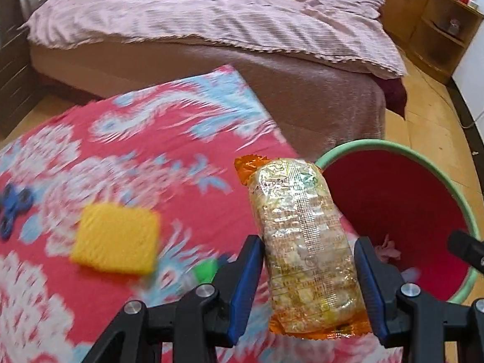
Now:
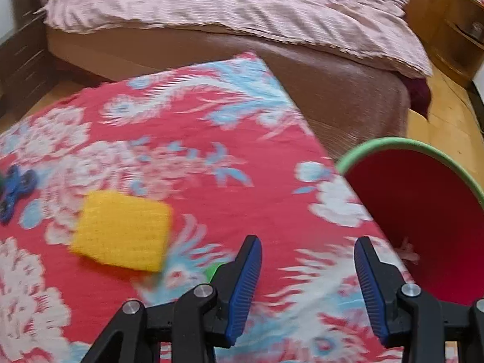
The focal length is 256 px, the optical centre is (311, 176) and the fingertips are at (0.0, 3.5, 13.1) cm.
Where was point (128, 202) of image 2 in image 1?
[120, 213]
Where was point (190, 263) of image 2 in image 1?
[179, 264]
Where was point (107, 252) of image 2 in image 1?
[104, 259]
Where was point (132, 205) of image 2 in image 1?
[124, 215]
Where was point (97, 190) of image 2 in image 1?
[91, 203]
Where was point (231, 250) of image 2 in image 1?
[215, 250]
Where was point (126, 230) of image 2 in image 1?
[120, 238]
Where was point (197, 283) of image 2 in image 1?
[190, 282]
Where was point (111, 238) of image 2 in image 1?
[107, 246]
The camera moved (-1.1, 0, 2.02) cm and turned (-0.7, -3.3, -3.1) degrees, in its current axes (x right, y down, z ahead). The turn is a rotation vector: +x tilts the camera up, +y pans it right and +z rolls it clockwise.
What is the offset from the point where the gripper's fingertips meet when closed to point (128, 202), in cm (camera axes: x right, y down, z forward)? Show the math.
Same point in image 1: (120, 213)
Lens distortion: too large to triangulate
Estimated depth ≈ 15.3 cm
Right of the camera ≈ -13.6 cm
Down from the camera ≈ 1.9 cm
From the fingertips = (right, down, depth) − fingertips = (-13.6, 1.9, 15.3) − (0.0, 3.5, 13.1) = (-13.6, -1.6, 2.2) cm
If I closed now, would that point be between the fingertips? no
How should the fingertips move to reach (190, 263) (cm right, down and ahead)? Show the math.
Same point in image 1: (179, 264)
Lens distortion: too large to triangulate
Estimated depth ≈ 15.6 cm
Right of the camera ≈ -8.4 cm
Down from the camera ≈ 6.0 cm
From the fingertips = (right, down, depth) − fingertips = (-8.4, 6.0, 15.6) − (0.0, 3.5, 13.1) = (-8.4, 2.5, 2.5) cm
If I closed now, would that point be between the fingertips? no
